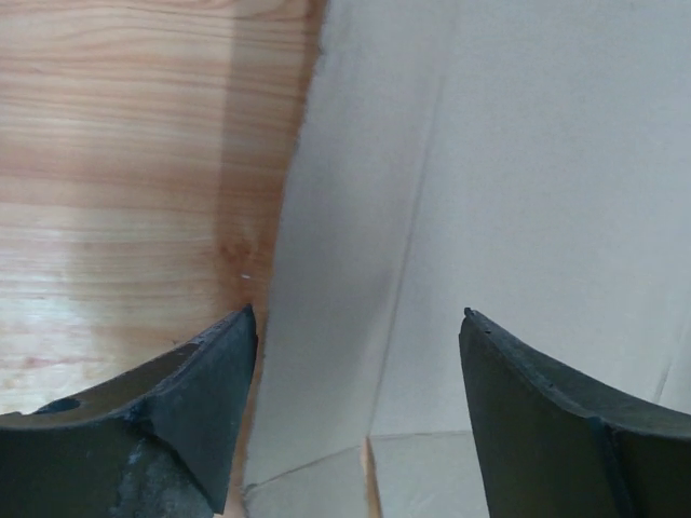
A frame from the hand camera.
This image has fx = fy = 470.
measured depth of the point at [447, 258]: 0.202 metres
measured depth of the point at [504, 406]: 0.101 metres
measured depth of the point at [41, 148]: 0.144 metres
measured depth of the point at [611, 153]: 0.236 metres
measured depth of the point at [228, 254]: 0.166 metres
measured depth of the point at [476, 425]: 0.123 metres
